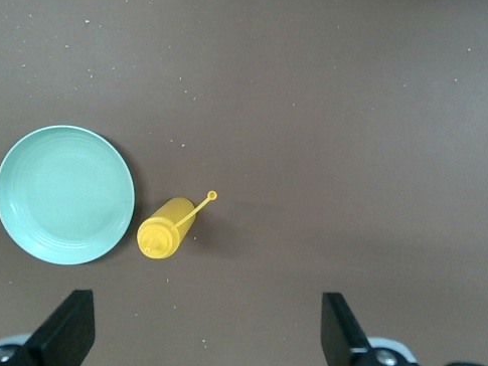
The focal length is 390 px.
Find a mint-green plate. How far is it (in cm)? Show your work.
Pixel: (63, 185)
Edge pixels: (64, 126), (64, 263)
Apparent span = 263 - 126 = 137 px
Real span: about 19.7 cm
Depth = focal length * real span / apparent span = 390 * 19.7 / 137 = 56.1 cm
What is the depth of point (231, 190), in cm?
56.5
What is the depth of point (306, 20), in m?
0.547
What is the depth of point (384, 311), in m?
0.574
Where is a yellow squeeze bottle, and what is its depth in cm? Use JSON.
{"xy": [161, 233], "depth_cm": 41.8}
